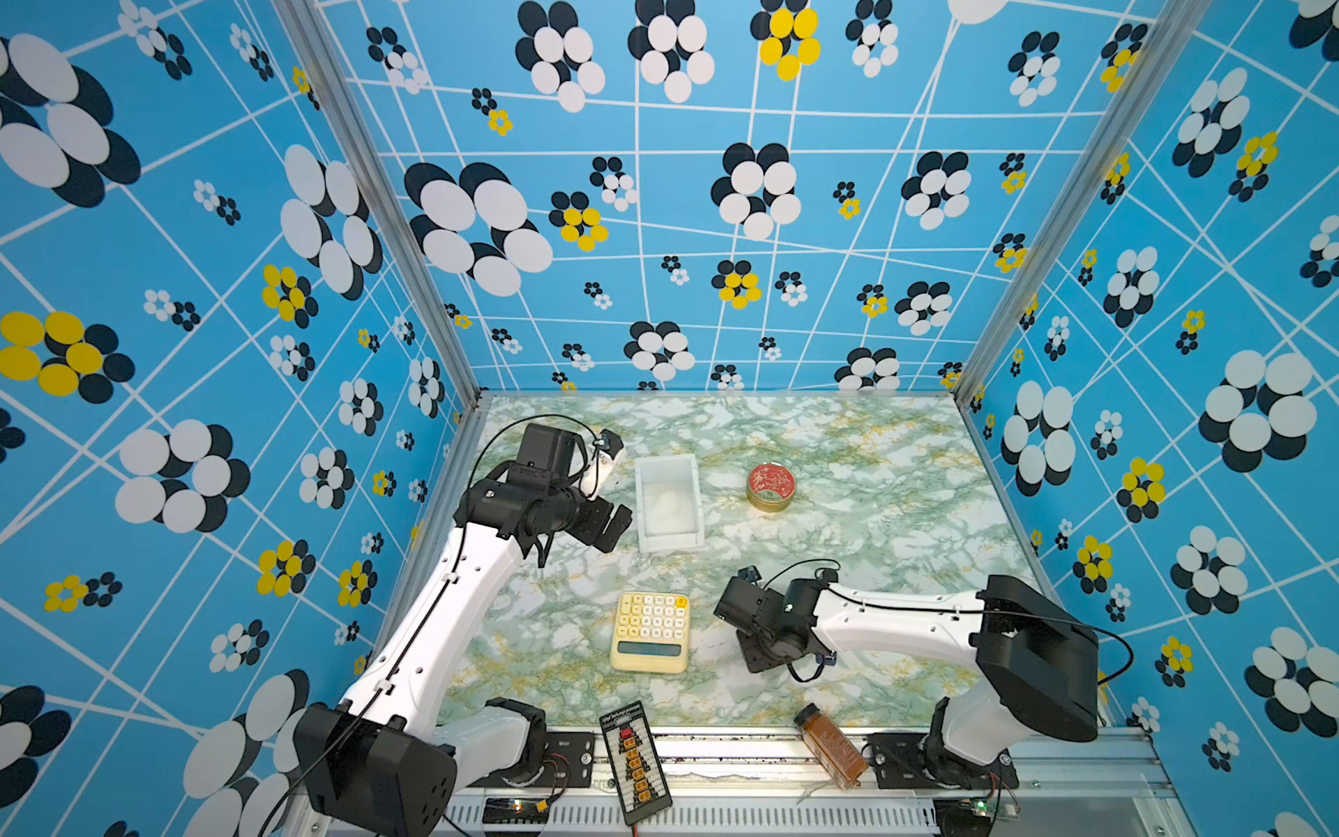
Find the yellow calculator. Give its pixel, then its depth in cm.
(652, 628), 85.3 cm
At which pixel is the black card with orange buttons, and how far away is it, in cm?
(628, 740), 75.0 cm
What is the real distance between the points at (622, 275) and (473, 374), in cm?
45.9
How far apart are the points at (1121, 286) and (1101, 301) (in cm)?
4.2
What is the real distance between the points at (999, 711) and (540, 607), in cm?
69.0
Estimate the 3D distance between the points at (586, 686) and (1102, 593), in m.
0.859
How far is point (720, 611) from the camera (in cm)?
68.4
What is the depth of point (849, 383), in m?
1.252
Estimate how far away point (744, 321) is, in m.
1.116
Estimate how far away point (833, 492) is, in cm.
105.4
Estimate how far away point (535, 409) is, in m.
1.199
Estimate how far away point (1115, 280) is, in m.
0.823
